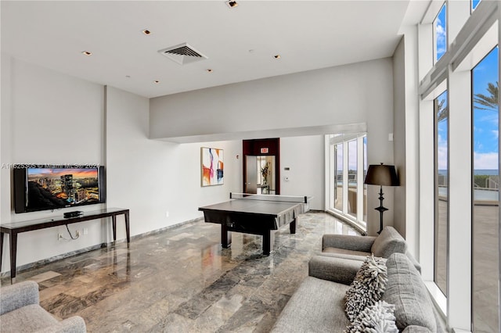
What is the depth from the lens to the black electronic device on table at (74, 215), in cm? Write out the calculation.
Opposite edges: (63, 215), (83, 213)
Actual size parallel to the image plane ≈ 34.2 cm
Size in pixels = √((83 − 63)² + (215 − 213)²) = 20 px
Focal length ≈ 250 px
Depth = focal length × actual size / size in pixels = 250 × 34.2 / 20 = 427.5 cm
